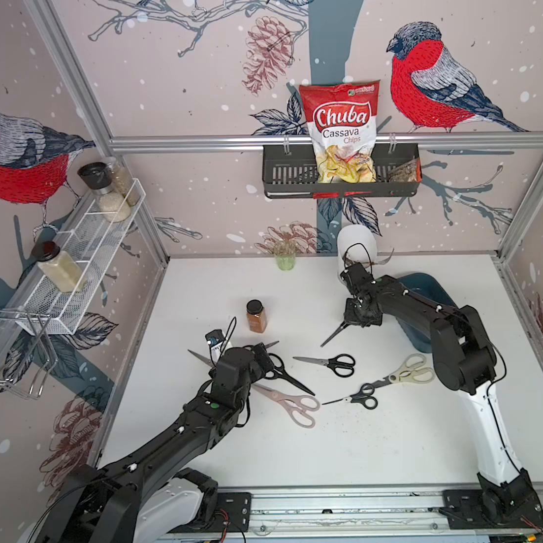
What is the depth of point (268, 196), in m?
0.925
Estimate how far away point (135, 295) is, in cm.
113.4
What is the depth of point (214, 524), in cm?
72.8
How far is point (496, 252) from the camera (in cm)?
126.1
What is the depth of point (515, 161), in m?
1.038
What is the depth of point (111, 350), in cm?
97.9
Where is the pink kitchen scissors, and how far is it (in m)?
(298, 407), 0.894 m
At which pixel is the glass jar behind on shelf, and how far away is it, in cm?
(131, 192), 88.2 cm
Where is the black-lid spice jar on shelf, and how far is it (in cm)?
(113, 207), 84.1 cm
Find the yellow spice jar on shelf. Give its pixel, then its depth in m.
(61, 270), 0.677 m
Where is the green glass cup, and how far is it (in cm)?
(286, 258), 112.9 cm
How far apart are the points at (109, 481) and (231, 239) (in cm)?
88.5
